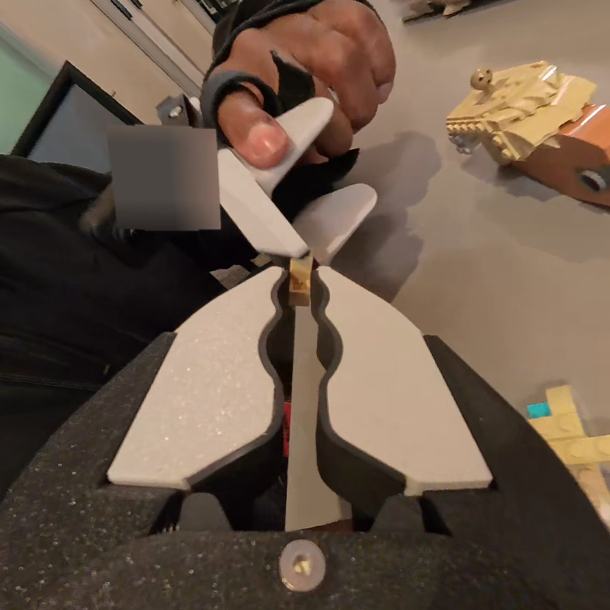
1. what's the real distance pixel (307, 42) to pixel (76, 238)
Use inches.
9.7 inches
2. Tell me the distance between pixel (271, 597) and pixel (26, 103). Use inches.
117.3 inches
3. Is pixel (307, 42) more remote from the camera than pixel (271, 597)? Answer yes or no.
Yes
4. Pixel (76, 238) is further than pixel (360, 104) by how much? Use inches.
5.1 inches
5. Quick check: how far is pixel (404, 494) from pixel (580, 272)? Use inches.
6.3 inches
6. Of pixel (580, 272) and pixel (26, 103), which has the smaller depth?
Pixel (580, 272)
